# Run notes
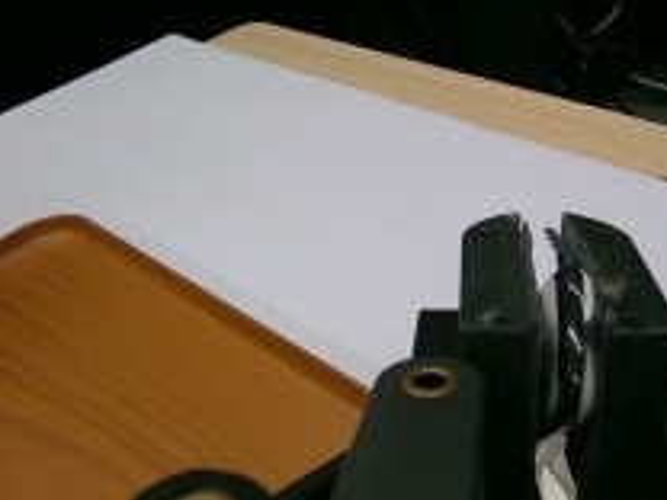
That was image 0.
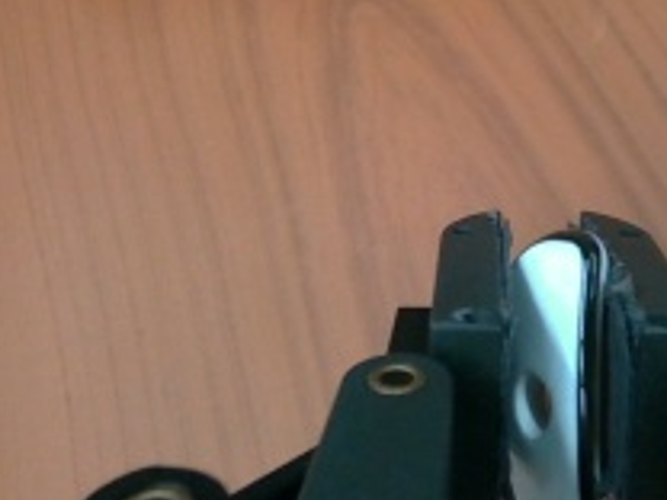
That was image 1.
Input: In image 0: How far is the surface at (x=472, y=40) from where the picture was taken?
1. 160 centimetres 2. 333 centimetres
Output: 1.
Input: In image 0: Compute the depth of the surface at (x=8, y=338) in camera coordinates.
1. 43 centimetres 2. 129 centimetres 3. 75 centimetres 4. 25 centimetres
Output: 1.
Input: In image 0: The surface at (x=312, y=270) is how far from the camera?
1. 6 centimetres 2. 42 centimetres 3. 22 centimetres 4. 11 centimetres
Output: 2.
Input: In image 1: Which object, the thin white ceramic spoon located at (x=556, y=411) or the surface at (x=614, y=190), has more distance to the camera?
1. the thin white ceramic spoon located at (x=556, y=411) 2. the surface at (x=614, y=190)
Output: 2.
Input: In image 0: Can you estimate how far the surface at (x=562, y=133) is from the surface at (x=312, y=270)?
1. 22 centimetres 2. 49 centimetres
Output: 1.
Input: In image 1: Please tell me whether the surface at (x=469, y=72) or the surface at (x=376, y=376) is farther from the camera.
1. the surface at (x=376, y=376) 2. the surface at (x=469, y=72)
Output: 2.
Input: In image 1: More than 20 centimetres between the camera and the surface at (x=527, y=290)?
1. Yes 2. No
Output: 2.
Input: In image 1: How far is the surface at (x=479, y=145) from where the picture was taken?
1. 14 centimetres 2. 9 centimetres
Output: 1.
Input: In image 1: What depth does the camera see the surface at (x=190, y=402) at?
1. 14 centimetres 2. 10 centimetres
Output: 1.
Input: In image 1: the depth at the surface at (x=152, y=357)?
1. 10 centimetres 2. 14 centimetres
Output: 2.
